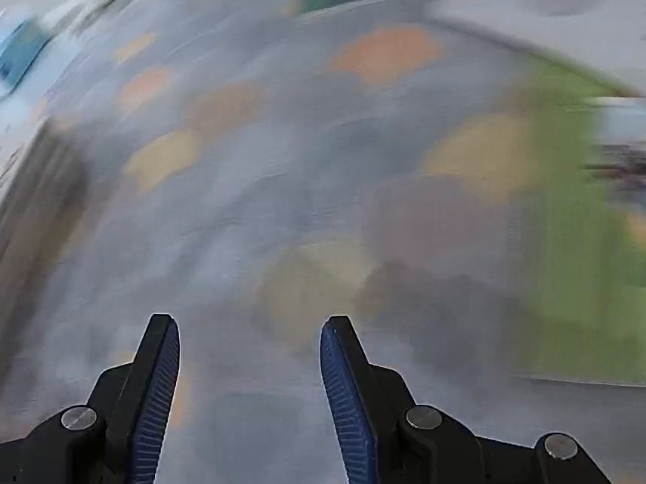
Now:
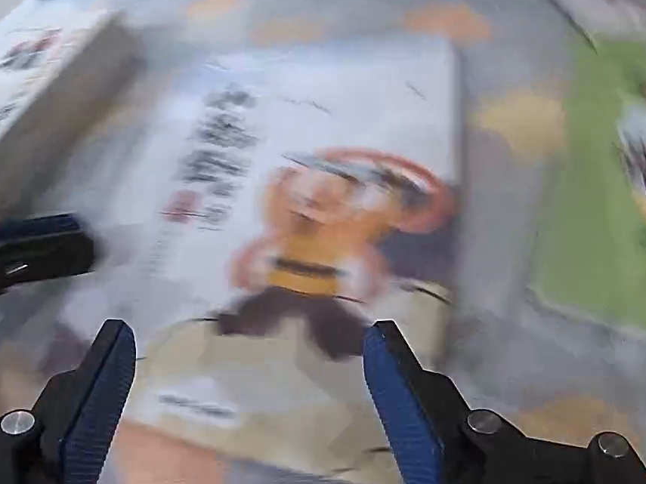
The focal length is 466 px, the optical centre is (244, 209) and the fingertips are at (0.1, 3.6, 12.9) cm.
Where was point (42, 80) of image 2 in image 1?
out of view
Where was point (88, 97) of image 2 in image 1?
[43, 217]
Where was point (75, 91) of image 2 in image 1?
[28, 215]
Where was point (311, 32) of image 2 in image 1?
[246, 96]
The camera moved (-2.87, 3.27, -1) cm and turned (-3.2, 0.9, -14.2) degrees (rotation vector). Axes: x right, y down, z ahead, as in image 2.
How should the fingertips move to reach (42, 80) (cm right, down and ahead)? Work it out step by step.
Same point in image 1: out of view, so can't triangulate
Estimated depth ≈ 29.0 cm
Right of the camera ≈ -13.9 cm
Down from the camera ≈ -8.9 cm
Offset = (right, down, depth) - fingertips = (-13.9, -8.9, 29.0) - (0.1, 3.6, 12.9) = (-14.0, -12.5, 16.1) cm
Would closing now pinch that exact spot? no
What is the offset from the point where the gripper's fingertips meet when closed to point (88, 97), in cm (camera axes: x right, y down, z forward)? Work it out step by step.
Same point in image 1: (43, 217)
Lens distortion: too large to triangulate
Estimated depth ≈ 32.4 cm
Right of the camera ≈ -11.5 cm
Down from the camera ≈ -8.3 cm
Offset = (right, down, depth) - fingertips = (-11.5, -8.3, 32.4) - (0.1, 3.6, 12.9) = (-11.6, -11.9, 19.5) cm
Would closing now pinch that exact spot? no
